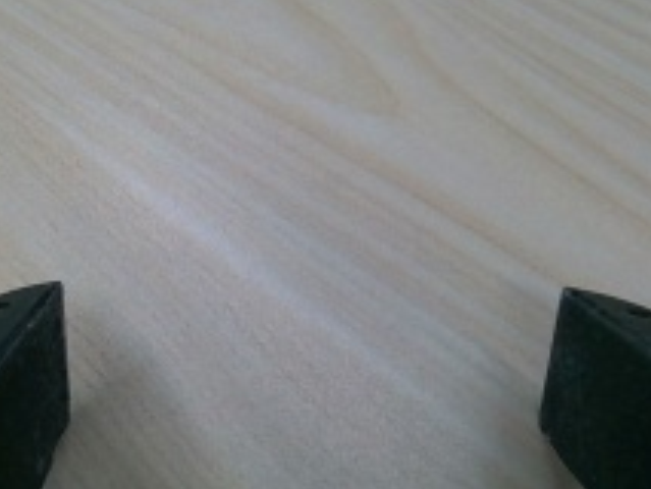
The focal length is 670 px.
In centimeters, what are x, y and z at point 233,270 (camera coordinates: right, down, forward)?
(-1.6, 0.5, 11.7)

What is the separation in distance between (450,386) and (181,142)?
0.222 feet

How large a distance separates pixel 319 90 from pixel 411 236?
38 millimetres

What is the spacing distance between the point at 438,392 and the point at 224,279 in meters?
0.04

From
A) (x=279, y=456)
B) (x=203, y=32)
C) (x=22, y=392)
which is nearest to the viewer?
(x=22, y=392)

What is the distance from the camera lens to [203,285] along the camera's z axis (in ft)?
0.38

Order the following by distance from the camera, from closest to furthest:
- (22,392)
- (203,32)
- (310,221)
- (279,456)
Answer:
(22,392)
(279,456)
(310,221)
(203,32)

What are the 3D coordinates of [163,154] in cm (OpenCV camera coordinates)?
(-3.2, -1.8, 12.8)

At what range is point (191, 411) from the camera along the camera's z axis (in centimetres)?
10.4

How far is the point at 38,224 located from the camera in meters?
0.12

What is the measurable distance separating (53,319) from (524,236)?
0.09m

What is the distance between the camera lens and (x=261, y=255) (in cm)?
11.9

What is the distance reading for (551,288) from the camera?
123 millimetres

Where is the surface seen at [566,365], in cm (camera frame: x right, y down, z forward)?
(3.0, 1.5, 8.7)

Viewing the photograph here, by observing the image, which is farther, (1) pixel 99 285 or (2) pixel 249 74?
(2) pixel 249 74

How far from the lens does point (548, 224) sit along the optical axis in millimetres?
130

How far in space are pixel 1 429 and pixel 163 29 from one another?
104mm

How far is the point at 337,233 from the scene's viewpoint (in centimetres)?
12.3

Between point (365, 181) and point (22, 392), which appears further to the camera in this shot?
point (365, 181)

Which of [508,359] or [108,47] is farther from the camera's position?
[108,47]

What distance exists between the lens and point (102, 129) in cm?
12.9

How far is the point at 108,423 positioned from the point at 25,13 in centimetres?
9.7

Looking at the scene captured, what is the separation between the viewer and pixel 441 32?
0.504ft
